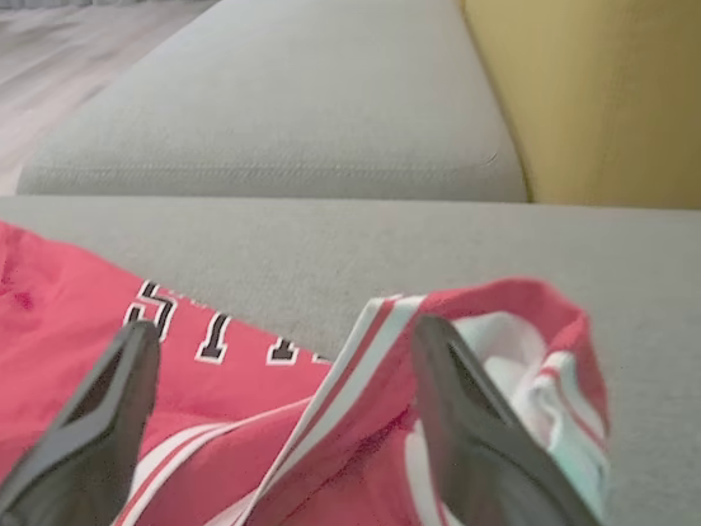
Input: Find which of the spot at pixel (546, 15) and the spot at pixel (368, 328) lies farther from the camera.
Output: It would be the spot at pixel (546, 15).
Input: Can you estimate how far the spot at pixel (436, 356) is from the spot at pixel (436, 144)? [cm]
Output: It comes to 57.4 cm.
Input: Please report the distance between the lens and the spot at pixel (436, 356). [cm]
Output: About 9.8 cm from the camera.
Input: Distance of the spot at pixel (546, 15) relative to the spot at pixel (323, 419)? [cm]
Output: It's about 60.3 cm.
